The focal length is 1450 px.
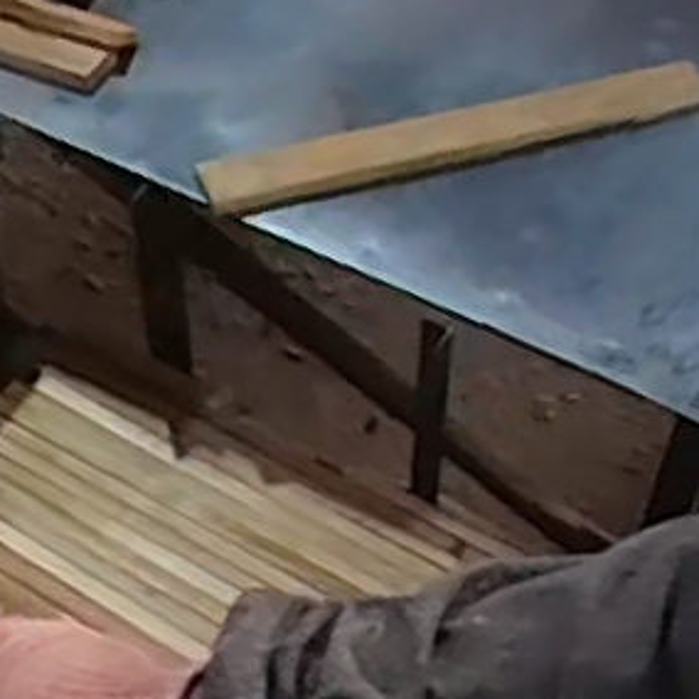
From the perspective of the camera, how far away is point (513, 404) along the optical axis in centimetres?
192.5

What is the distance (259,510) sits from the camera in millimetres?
1251

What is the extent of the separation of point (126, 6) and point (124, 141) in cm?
16.3

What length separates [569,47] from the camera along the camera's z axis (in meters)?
1.394

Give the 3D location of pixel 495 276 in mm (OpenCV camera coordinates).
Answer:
(116, -58, 1143)

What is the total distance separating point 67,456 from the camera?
1.279 m

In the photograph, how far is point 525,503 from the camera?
1467 mm

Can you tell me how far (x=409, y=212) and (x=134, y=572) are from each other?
1.202 ft

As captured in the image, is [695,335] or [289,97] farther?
[289,97]

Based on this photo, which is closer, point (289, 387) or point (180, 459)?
point (180, 459)

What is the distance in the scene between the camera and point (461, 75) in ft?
4.448

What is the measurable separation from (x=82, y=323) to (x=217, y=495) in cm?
82.6

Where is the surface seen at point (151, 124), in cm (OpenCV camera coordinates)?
(-17.1, -19.5, 125.7)

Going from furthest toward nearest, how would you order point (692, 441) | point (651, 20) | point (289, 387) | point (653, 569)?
point (289, 387) → point (651, 20) → point (692, 441) → point (653, 569)

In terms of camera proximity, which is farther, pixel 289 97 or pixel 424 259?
pixel 289 97

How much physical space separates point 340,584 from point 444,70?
0.488m

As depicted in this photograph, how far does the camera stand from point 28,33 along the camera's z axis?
1.285m

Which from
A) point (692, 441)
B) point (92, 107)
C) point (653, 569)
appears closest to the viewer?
point (653, 569)

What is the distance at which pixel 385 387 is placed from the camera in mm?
1498

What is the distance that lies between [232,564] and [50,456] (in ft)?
0.630

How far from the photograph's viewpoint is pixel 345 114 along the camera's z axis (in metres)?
1.298

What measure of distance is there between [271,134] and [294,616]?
0.788 m

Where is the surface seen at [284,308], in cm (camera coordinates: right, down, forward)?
(-6.4, -4.1, 144.4)
